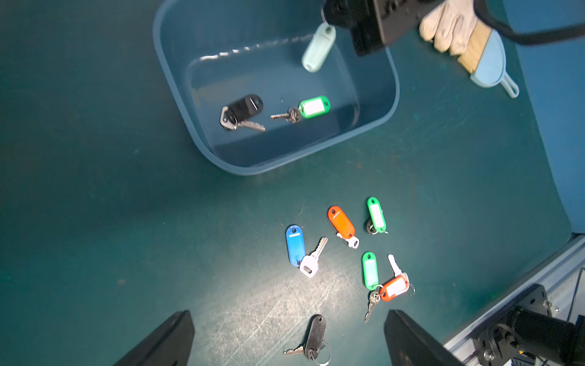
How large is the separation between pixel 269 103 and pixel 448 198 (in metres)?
0.325

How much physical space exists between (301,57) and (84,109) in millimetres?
252

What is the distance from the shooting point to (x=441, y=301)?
0.324 m

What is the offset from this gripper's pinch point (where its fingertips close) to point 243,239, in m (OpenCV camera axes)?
(-0.055, 0.001, 0.146)

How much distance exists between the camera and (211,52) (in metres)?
0.240

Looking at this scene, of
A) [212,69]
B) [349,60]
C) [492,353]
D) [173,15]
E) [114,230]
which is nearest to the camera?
[173,15]

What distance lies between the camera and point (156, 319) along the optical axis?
0.692ft

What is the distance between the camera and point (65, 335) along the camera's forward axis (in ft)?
0.620

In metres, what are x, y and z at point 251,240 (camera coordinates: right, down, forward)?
(-0.046, 0.054, 0.244)

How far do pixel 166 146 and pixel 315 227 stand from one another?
19.7 cm

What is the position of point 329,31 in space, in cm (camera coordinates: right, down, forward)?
(4.6, -17.1, 23.3)

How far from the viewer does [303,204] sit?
266mm

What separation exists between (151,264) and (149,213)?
1.95 inches

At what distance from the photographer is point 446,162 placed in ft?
1.143

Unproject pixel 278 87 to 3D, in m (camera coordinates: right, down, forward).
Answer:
(-0.014, -0.127, 0.265)

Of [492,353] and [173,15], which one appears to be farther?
[492,353]

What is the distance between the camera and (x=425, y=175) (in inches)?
13.08

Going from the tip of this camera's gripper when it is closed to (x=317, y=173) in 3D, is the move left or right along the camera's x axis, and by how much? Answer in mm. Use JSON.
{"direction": "right", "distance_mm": 38}

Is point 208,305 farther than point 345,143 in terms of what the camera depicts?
No

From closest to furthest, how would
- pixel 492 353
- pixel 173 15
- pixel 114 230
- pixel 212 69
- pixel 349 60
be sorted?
pixel 173 15, pixel 114 230, pixel 212 69, pixel 349 60, pixel 492 353

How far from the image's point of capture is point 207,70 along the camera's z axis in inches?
9.50

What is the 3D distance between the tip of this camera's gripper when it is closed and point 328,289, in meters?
0.193

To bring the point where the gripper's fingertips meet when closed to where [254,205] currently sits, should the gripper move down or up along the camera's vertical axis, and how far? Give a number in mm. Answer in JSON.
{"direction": "up", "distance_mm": 36}

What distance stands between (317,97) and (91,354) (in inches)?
14.15

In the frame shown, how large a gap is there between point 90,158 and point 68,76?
3.14 inches

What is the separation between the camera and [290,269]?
0.255m

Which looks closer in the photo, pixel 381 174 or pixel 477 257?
pixel 381 174
